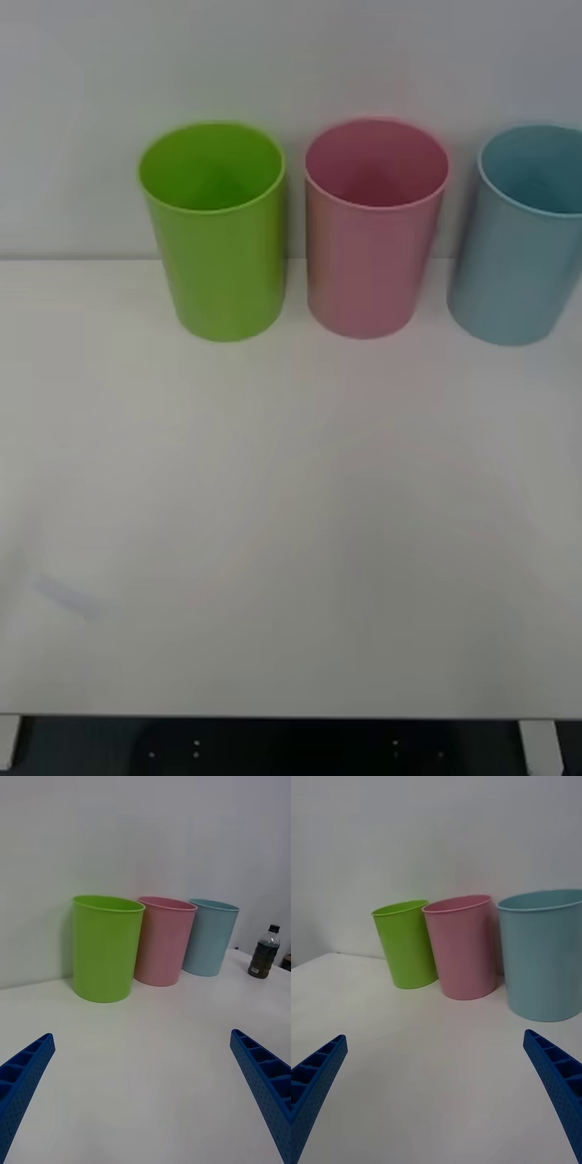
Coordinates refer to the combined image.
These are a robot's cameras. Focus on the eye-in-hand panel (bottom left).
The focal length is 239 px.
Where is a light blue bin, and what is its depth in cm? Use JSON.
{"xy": [209, 937], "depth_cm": 68.0}
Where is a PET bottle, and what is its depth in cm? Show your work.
Position in the image: (265, 952)
Endpoints: (255, 977), (276, 925)
Size in pixels = sqrt((276 - 255)**2 + (977 - 925)**2) = 56 px
Real size ~ 18.1 cm
Depth = focal length * real size / size in pixels = 239 * 18.1 / 56 = 77.2 cm
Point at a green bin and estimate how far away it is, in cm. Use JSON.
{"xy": [106, 947], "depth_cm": 48.5}
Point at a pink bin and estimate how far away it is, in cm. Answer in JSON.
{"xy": [164, 941], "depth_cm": 58.1}
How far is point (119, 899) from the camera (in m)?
0.580
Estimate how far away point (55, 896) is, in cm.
51.7
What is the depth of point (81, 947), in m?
0.500
